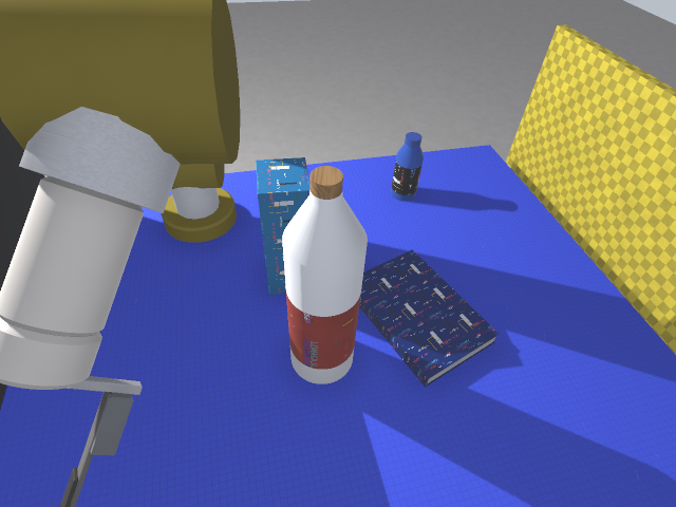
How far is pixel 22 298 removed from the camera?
220 mm

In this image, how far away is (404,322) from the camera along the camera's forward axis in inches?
24.85

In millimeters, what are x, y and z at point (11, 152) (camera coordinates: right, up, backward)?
(-542, 167, -716)

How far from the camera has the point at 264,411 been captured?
555 millimetres

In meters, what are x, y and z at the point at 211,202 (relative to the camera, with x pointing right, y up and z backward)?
(-0.219, 0.089, -0.748)

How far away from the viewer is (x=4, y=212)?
670mm

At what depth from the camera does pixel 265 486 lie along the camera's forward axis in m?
0.494

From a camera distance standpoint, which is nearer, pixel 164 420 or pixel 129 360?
pixel 164 420

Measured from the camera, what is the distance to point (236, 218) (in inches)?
31.55

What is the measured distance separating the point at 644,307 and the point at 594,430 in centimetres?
32.3

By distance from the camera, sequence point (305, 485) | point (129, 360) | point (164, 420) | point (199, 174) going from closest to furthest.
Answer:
1. point (305, 485)
2. point (164, 420)
3. point (129, 360)
4. point (199, 174)

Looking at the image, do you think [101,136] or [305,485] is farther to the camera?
[305,485]

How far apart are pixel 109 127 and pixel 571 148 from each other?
2.923 ft

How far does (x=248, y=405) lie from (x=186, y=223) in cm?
34.1

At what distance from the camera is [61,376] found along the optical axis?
0.757 feet

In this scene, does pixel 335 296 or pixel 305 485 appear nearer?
pixel 335 296

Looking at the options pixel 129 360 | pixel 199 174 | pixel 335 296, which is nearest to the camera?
pixel 335 296

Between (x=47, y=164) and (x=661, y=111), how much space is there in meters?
0.821

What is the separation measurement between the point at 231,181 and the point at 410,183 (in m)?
0.362

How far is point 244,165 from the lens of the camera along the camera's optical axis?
2.461m

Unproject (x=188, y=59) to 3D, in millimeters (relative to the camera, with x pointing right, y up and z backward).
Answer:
(-73, 94, -210)

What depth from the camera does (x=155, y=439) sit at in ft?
1.721

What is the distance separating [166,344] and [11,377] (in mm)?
411
